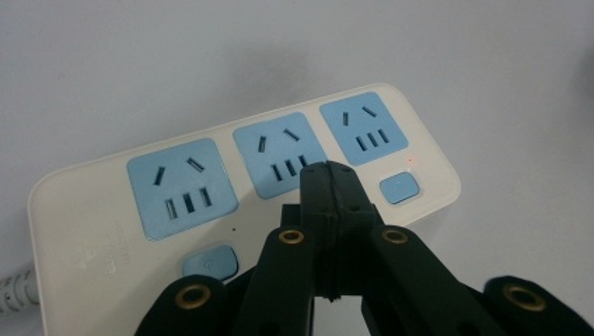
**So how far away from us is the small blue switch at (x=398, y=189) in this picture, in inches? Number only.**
5.2

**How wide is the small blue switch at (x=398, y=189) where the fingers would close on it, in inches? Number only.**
0.4

